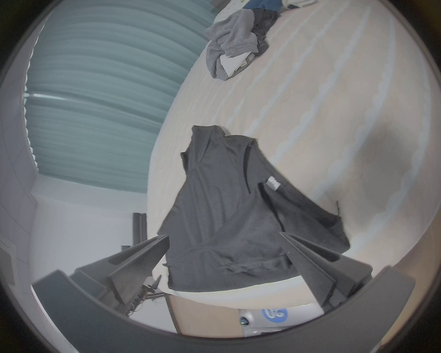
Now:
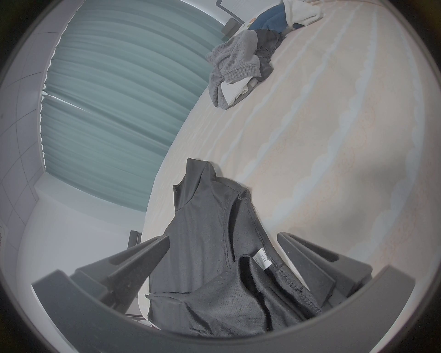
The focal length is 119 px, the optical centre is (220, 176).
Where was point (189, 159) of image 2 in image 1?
[194, 127]
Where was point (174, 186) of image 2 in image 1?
[181, 153]
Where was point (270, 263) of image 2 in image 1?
[278, 184]
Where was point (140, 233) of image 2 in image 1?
[143, 214]
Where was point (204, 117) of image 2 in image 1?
[201, 89]
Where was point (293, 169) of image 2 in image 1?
[288, 121]
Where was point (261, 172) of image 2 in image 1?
[263, 126]
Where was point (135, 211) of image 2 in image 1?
[135, 193]
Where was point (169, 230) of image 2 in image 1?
[181, 194]
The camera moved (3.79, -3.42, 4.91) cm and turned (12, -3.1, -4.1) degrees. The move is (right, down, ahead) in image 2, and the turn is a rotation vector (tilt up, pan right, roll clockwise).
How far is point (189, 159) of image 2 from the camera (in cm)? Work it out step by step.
Same point in image 1: (194, 127)
Lens distortion: small
Corrected for the turn = (194, 127) rotated by (-12, 3.1, 4.1) degrees = (205, 153)
Shift in x = 205 - 189 = 16 px
Pixels from centre = 205 - 220 = -15 px
Depth = (focal length · move right - pixels from centre · move ahead) / shift = (119 · 3.79 - (-15) · 4.91) / 16 = (451.01 - (-73.65)) / 16 = 524.66 / 16 = 32.8 cm
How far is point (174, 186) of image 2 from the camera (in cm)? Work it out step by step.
Same point in image 1: (181, 153)
Lens distortion: small
Corrected for the turn = (181, 153) rotated by (-12, 3.1, 4.1) degrees = (190, 176)
Shift in x = 190 - 174 = 16 px
Pixels from centre = 190 - 220 = -30 px
Depth = (focal length · move right - pixels from centre · move ahead) / shift = (119 · 3.79 - (-30) · 4.91) / 16 = (451.01 - (-147.3)) / 16 = 598.31 / 16 = 37.4 cm
